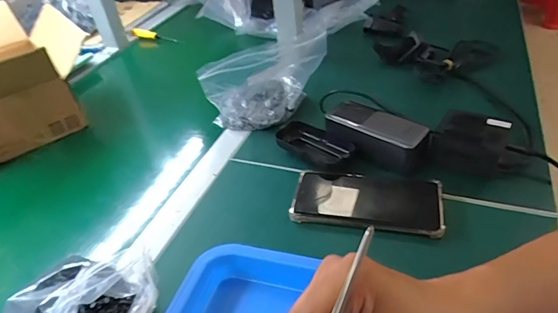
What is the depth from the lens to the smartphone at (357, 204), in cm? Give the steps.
Edges: (294, 193), (443, 211)
Actual size parallel to the image plane ≈ 17.4 cm
Size in pixels = √((443 − 294)² + (211 − 193)²) = 150 px
Focal length ≈ 400 px
Distance = focal length × actual size / size in pixels = 400 × 17.4 / 150 = 46.4 cm
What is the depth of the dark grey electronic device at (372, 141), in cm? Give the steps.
Edges: (325, 118), (426, 152)
Actual size parallel to the image plane ≈ 14.0 cm
Size in pixels = √((426 − 325)² + (152 − 118)²) = 107 px
Distance = focal length × actual size / size in pixels = 400 × 14.0 / 107 = 52.3 cm
